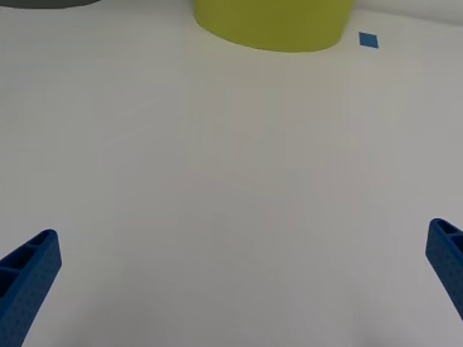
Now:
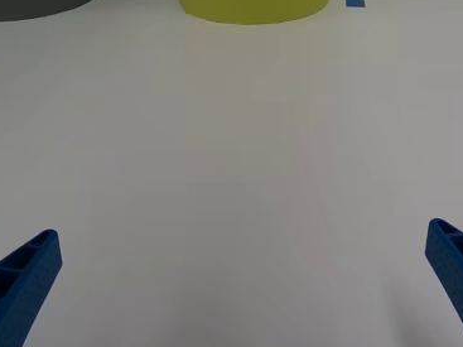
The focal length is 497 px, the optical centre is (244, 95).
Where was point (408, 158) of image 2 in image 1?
[418, 213]
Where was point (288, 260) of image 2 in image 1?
[297, 308]
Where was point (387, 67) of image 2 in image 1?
[399, 114]
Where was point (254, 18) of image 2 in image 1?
[269, 43]
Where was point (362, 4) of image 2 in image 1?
[375, 44]
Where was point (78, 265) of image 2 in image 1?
[81, 286]
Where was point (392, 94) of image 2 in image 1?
[404, 142]
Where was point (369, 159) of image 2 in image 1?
[380, 209]
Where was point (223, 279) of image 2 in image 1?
[231, 321]
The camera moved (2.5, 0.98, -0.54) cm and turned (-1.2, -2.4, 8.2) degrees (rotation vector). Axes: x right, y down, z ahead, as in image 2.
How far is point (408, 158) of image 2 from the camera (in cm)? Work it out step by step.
Same point in image 1: (418, 213)
Lens distortion: small
Corrected for the turn = (418, 213) rotated by (1.2, 2.4, -8.2) degrees = (455, 176)
Parallax in x = 455 − 408 = 47 px
Pixels from centre = 455 − 244 = 211 px
Depth = (focal length × move right − pixels from centre × move ahead) ÷ parallax = (497 × 2.5 − 211 × (-0.54)) ÷ 47 = (1242.5 − (-113.94)) ÷ 47 = 1356.44 ÷ 47 = 28.9 cm
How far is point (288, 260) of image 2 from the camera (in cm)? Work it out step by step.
Same point in image 1: (297, 308)
Lens distortion: small
Corrected for the turn = (297, 308) rotated by (1.2, 2.4, -8.2) degrees = (347, 286)
Parallax in x = 347 − 288 = 59 px
Pixels from centre = 347 − 244 = 103 px
Depth = (focal length × move right − pixels from centre × move ahead) ÷ parallax = (497 × 2.5 − 103 × (-0.54)) ÷ 59 = (1242.5 − (-55.62)) ÷ 59 = 1298.12 ÷ 59 = 22.0 cm
